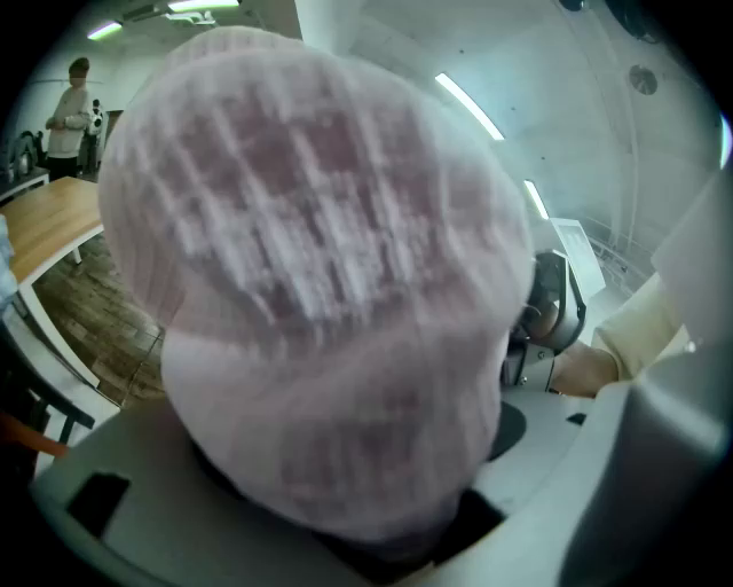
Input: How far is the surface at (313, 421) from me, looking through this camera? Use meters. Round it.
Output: 0.05 m or so.
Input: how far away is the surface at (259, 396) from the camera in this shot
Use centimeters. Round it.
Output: I'd estimate 6 cm.
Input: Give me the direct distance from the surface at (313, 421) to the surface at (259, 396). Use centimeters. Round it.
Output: About 3 cm, straight-line.
